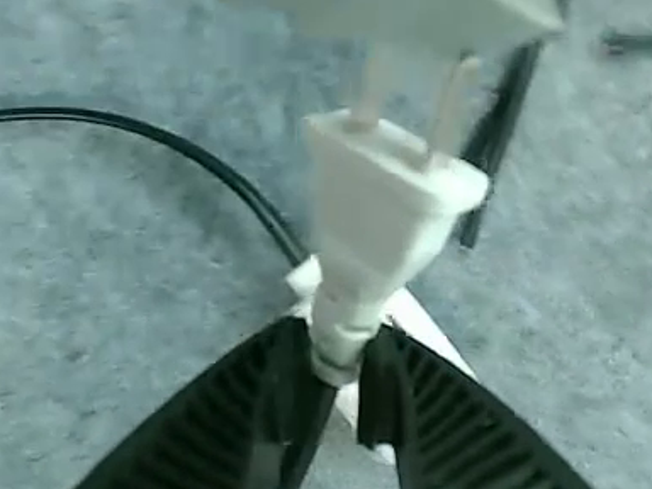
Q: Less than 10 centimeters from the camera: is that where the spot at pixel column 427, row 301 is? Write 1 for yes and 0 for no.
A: 0
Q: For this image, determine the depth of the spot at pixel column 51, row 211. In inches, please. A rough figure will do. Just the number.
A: 8
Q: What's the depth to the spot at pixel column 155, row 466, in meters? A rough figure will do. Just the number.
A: 0.10
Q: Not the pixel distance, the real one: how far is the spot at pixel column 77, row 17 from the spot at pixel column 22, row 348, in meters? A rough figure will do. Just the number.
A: 0.09
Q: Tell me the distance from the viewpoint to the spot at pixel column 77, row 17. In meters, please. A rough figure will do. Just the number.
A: 0.21
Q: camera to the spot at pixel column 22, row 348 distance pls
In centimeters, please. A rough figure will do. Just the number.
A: 20
